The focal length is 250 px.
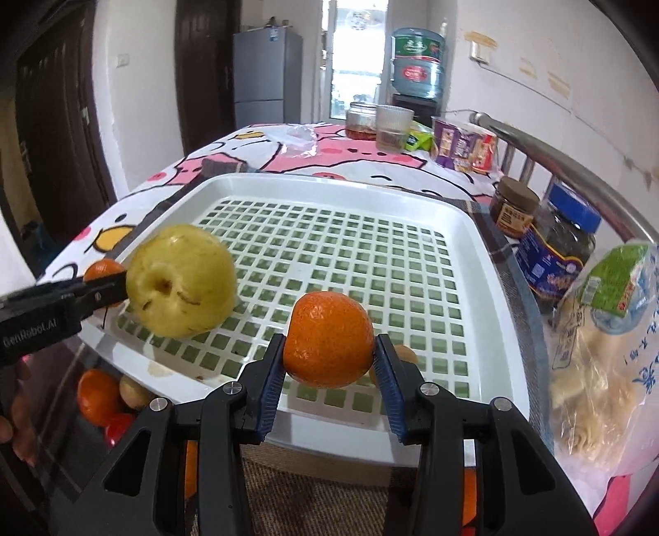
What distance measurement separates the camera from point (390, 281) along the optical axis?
19.8cm

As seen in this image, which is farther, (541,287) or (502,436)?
(541,287)

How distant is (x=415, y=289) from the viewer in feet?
0.632

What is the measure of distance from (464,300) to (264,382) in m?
0.171

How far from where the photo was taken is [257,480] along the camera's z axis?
9.8 cm

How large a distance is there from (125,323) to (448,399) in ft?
0.700

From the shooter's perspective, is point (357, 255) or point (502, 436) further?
point (357, 255)

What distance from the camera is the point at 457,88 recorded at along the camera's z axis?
75.8 cm

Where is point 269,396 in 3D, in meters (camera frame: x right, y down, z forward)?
(-0.020, 0.042, 0.080)

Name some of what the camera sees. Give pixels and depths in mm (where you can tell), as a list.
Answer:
- orange [330, 326]: 96 mm
- plastic food bag [597, 351]
- metal rail [556, 165]
- red fruit [118, 429]
- pear [181, 285]: 113 mm
- small brown fruit [406, 355]

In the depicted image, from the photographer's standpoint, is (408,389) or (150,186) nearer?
(408,389)

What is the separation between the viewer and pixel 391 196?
0.862 ft

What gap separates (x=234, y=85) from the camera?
1743 millimetres

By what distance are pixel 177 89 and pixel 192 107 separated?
233 mm

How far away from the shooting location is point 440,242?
0.796 ft

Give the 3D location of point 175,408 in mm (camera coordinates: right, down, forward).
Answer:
(-52, 46, 67)

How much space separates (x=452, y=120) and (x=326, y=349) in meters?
0.626

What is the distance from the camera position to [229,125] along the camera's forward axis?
78.97 inches
